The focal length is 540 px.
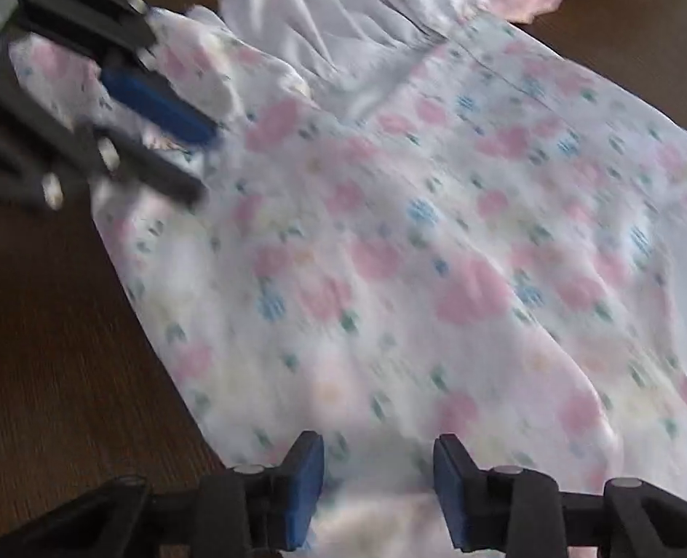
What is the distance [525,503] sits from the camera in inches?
3.12

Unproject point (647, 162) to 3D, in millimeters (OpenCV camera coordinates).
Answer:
(143, -58, 226)

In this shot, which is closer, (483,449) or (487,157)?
(483,449)

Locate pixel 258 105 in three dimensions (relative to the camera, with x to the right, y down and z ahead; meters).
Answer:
(-0.041, -0.083, 0.250)

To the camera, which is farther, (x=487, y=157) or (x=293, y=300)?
(x=487, y=157)

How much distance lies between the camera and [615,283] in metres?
0.20

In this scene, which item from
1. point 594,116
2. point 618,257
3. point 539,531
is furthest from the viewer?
point 594,116

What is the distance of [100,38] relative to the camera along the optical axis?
7.23 inches

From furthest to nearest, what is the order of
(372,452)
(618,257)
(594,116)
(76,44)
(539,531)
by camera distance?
(594,116), (618,257), (76,44), (372,452), (539,531)

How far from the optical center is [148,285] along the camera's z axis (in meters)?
0.21

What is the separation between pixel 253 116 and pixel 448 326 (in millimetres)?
138

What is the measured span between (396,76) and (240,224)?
0.13 meters

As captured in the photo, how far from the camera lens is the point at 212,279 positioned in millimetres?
202

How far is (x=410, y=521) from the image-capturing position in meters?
0.15

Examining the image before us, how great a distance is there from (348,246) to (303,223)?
21 mm

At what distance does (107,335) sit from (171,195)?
0.06 meters

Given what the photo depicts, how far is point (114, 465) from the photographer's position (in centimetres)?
17.0

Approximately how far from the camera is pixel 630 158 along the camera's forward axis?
23.1 cm

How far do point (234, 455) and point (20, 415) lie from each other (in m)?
0.10

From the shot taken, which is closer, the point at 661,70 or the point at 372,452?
the point at 372,452

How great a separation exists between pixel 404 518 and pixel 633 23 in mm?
393

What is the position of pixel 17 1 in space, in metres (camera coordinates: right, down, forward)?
(-0.122, -0.104, 0.155)

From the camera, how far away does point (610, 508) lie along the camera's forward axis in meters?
0.08
